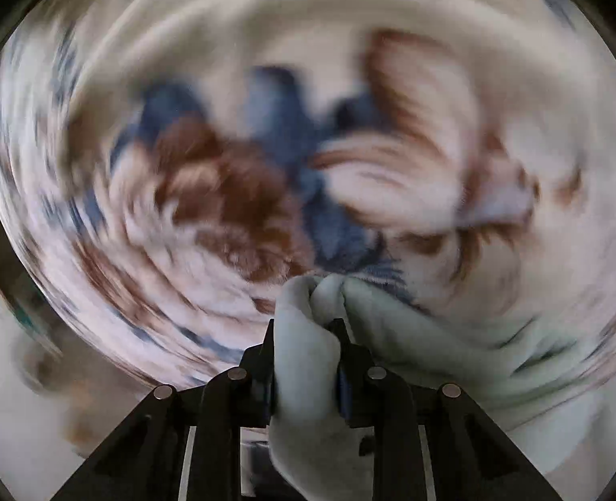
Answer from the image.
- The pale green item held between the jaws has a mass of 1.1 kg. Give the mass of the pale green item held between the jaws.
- The pale green item has a mass of 1.1 kg.
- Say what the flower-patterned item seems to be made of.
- It seems to be made of soft printed fabric.
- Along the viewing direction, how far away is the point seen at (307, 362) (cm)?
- The camera is 7.9 cm from the point seen at (307, 362).
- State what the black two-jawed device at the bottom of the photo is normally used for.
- It is used for grasping and holding objects.
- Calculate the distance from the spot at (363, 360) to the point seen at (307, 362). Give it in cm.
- It comes to 2.1 cm.
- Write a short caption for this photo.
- Gripper pinching pale green fabric
